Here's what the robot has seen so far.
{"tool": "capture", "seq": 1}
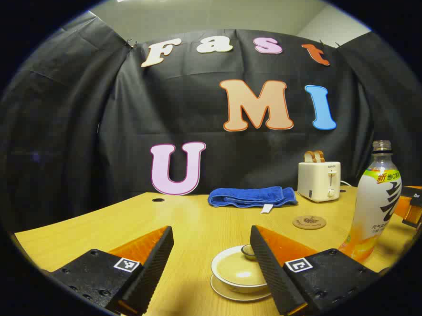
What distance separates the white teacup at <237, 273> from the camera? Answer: Roughly 14.5 centimetres
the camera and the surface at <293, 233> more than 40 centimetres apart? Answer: Nope
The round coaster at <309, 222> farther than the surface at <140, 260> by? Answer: Roughly 22.0 centimetres
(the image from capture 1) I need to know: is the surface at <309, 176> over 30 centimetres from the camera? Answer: Yep
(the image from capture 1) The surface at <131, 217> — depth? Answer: Roughly 36.4 centimetres
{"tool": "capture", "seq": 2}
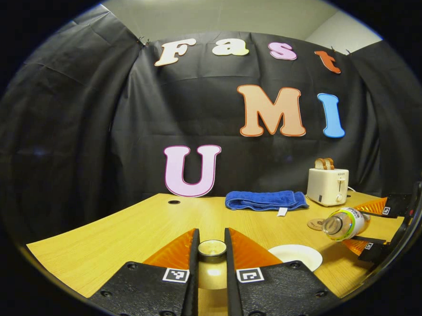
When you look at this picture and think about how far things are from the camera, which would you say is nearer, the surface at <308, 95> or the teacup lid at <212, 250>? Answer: The teacup lid at <212, 250>
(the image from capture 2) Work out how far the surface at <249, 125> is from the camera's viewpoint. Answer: Roughly 71.0 centimetres
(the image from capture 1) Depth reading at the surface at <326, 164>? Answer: Roughly 43.1 centimetres
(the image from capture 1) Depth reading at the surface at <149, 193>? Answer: Roughly 69.5 centimetres
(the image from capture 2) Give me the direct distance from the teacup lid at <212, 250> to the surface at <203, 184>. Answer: Roughly 61.0 centimetres
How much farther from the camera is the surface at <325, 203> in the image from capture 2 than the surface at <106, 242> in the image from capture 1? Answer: 25.1 centimetres
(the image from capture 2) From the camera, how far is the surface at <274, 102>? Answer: Roughly 69.9 centimetres
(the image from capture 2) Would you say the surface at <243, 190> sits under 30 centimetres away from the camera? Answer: Nope
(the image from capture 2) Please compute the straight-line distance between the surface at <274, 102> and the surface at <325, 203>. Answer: Roughly 59.7 centimetres
